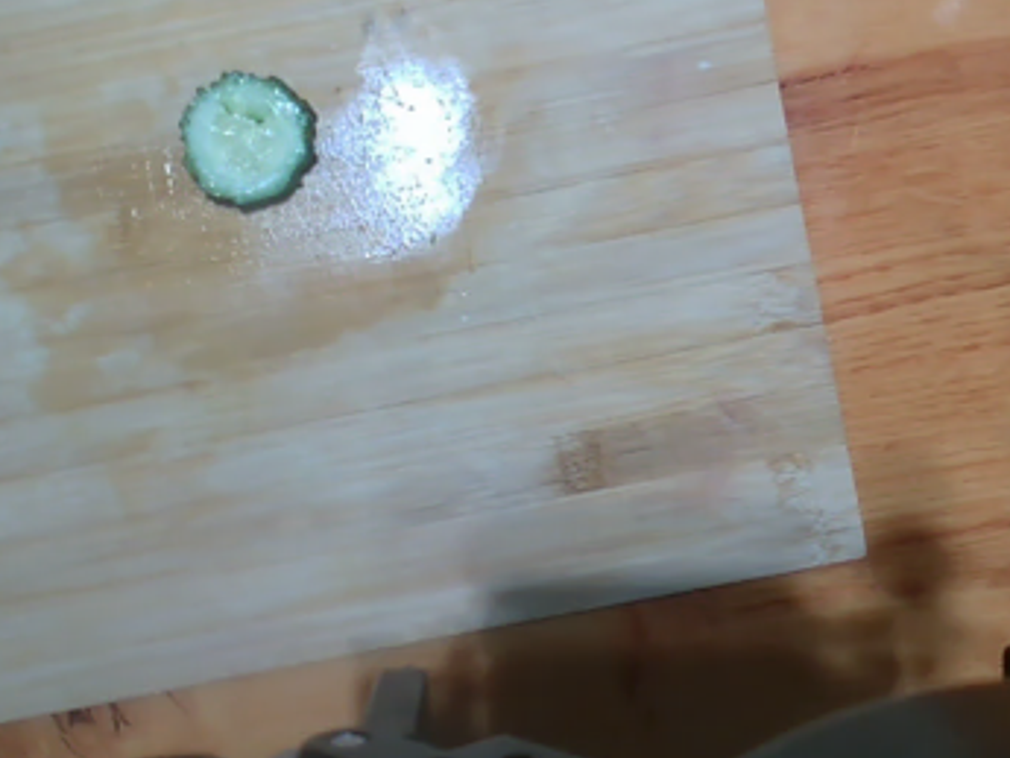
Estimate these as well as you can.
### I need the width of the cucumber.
3.9 cm.

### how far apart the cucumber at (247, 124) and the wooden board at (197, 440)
9.8 cm.

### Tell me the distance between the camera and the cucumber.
39.4 cm.

